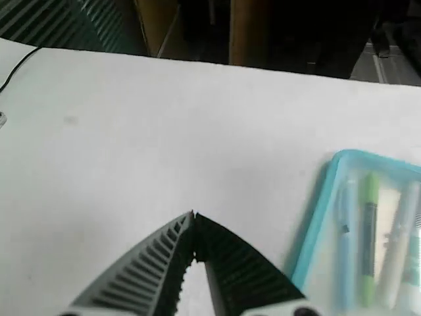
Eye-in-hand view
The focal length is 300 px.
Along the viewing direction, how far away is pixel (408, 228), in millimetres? 288 millimetres
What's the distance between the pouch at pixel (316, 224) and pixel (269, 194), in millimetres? 54 millimetres
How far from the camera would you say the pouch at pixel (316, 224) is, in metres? 0.292 metres
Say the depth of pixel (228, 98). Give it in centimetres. 40.1 centimetres
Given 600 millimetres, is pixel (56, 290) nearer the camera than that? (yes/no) Yes
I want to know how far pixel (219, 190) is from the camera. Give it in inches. 12.4 inches
